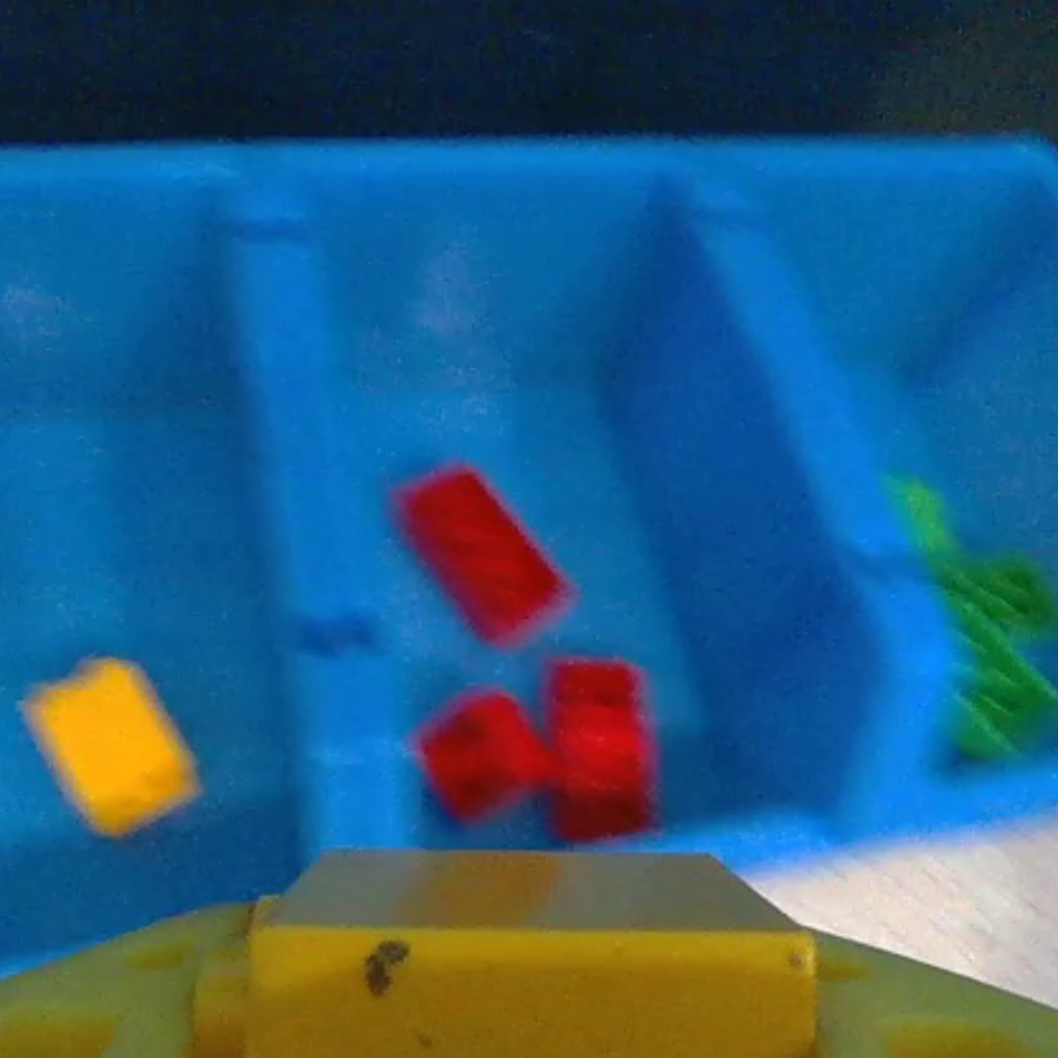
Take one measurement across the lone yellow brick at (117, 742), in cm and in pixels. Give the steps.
True size ≈ 3.5 cm
Edges: (56, 775), (166, 716)
Size in the image = √((166 - 56)² + (775 - 716)²) = 125 px
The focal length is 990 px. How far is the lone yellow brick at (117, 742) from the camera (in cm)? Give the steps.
Distance = focal length × true size / size in the image = 990 × 3.5 / 125 = 27.7 cm
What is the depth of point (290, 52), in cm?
34.1
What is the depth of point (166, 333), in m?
0.346
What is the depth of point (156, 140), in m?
0.362
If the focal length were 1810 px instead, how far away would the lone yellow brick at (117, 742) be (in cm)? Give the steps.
Distance = focal length × true size / size in the image = 1810 × 3.5 / 125 = 50.7 cm
